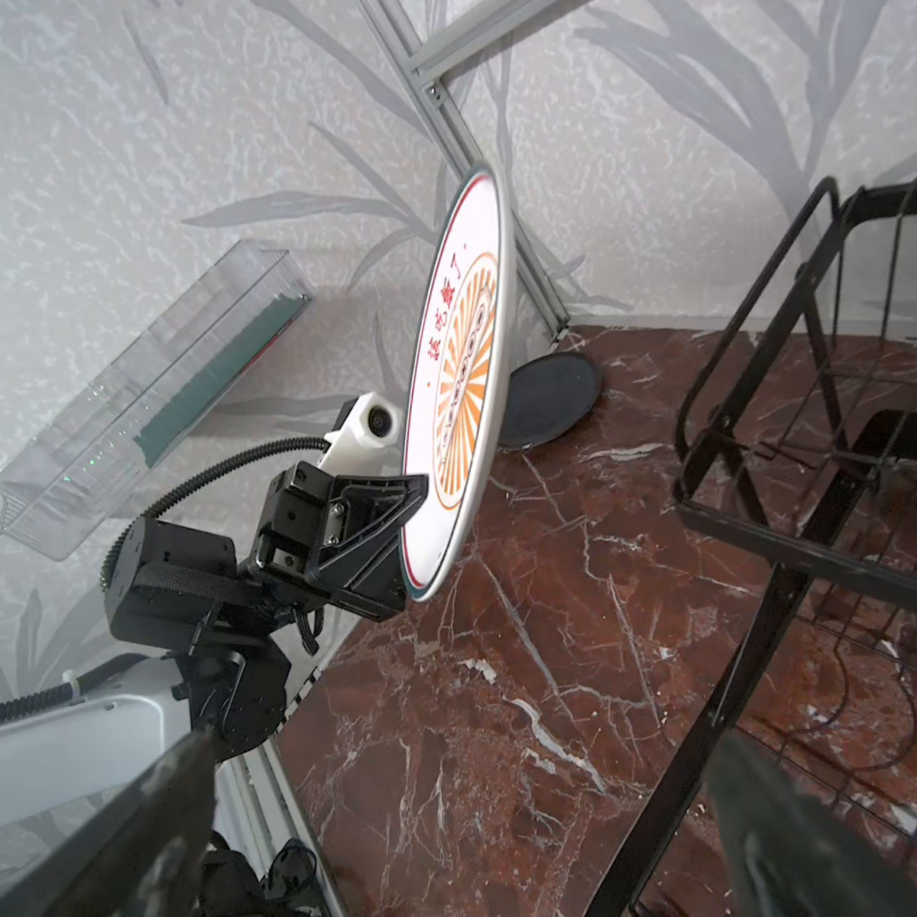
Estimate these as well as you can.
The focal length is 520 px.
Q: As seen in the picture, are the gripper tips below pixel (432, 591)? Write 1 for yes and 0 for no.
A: 1.
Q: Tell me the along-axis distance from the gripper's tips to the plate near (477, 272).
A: Roughly 0.195 metres ahead of the tips.
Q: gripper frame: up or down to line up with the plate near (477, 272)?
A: You'd move up.
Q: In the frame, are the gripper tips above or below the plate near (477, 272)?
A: The gripper tips appear below the plate near (477, 272) in the frame.
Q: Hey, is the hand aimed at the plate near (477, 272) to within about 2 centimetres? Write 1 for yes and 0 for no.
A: 0
